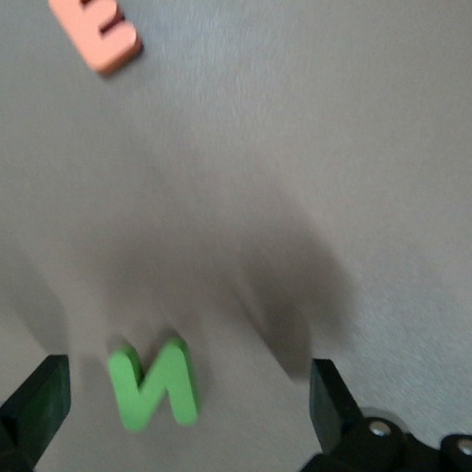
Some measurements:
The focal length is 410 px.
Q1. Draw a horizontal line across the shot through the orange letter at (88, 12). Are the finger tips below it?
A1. Yes.

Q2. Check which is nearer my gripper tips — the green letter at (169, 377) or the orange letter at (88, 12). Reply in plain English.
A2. That would be the green letter.

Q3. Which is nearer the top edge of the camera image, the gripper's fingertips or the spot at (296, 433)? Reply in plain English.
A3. The gripper's fingertips are nearer the top of the camera image than the spot at (296, 433).

